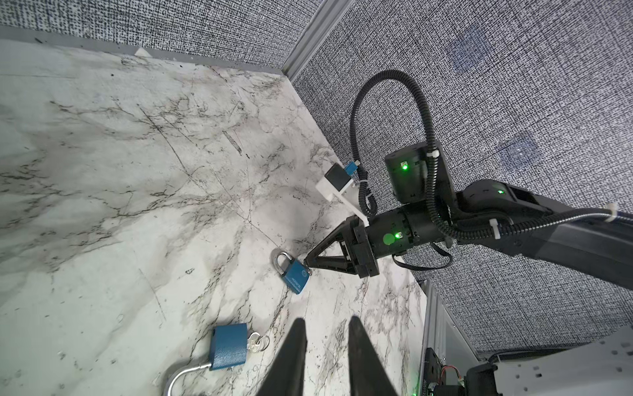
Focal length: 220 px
Prompt: Right or left: which direction should I push the marble to close its gap with the photo's centre line?
Response: right

Prompt: Switching this landscape shot to portrait by rotating it 90 degrees to the right, is the blue padlock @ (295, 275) below or above the marble?
Response: below

